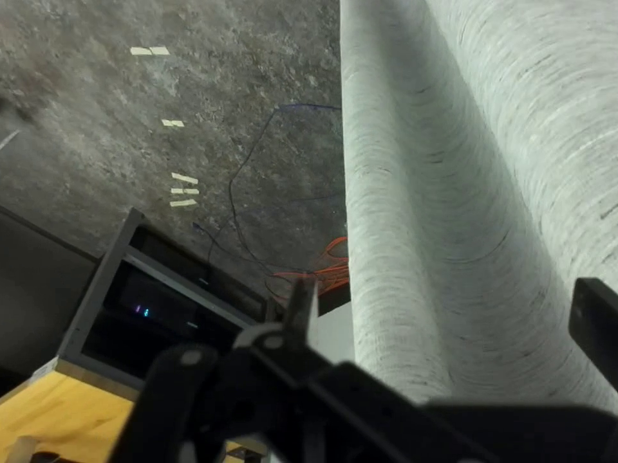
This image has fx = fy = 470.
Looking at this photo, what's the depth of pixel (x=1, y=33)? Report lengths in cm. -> 166.3 centimetres.
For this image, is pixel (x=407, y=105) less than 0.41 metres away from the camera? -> No.
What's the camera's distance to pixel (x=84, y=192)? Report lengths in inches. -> 83.3 inches.
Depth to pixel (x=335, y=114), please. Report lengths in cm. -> 176.6 centimetres.
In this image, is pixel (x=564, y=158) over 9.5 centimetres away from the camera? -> Yes.
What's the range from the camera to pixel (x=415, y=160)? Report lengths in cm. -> 51.1 centimetres.
